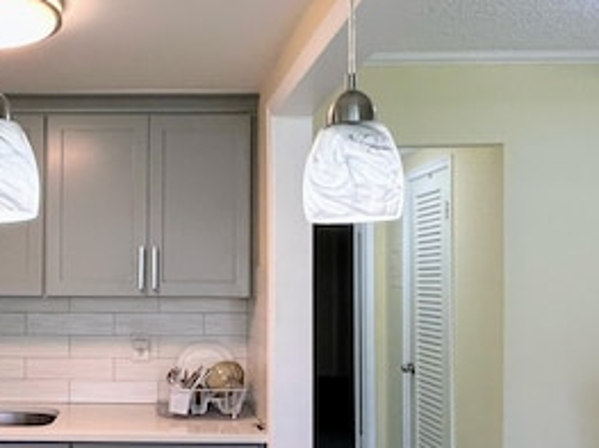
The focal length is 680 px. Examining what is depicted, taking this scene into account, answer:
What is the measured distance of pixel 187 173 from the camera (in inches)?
113

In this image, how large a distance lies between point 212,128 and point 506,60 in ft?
4.20

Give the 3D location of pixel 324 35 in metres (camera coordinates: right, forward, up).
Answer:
(0.04, 1.84, 0.48)

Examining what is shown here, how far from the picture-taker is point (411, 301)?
14.0 feet

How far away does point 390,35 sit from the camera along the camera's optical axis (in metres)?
1.84

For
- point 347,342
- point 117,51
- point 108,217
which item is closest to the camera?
point 117,51

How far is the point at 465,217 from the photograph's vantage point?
3.62m

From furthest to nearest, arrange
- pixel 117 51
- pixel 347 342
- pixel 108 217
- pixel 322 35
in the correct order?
pixel 347 342 > pixel 108 217 > pixel 117 51 > pixel 322 35

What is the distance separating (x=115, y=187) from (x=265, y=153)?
2.13ft

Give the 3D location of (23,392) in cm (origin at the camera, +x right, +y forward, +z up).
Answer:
(-125, 287, -77)

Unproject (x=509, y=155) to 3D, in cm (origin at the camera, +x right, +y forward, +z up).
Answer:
(85, 326, 28)

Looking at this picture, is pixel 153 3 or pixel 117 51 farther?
pixel 117 51

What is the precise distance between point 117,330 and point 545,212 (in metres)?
1.93

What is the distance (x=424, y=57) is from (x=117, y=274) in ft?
5.25

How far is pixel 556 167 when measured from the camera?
3294 mm

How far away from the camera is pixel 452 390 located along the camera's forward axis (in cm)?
369

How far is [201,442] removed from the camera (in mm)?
2473

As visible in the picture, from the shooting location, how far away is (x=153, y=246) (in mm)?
2821

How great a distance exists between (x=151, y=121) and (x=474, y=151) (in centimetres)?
159

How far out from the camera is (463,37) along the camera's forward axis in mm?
2982

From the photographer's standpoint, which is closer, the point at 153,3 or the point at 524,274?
the point at 153,3

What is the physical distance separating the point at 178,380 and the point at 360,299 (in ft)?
6.76

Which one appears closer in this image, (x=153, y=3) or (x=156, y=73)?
(x=153, y=3)
